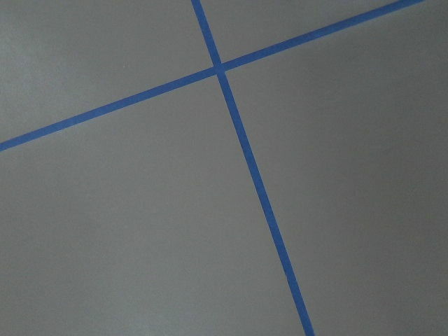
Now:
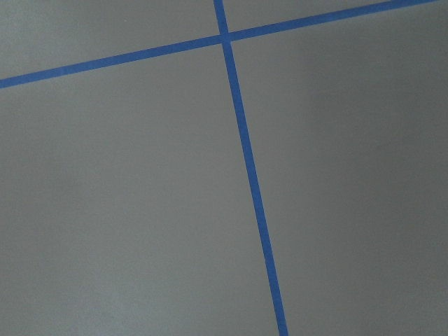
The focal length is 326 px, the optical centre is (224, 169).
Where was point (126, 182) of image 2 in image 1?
[143, 217]
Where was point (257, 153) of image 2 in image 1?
[265, 174]
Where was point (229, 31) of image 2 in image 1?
[222, 61]
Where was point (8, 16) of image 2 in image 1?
[17, 78]
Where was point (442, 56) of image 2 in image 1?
[434, 54]
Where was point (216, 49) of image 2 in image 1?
[212, 80]
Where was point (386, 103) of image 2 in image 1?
[384, 108]
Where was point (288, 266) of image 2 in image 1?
[310, 281]
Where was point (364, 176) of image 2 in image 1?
[373, 182]
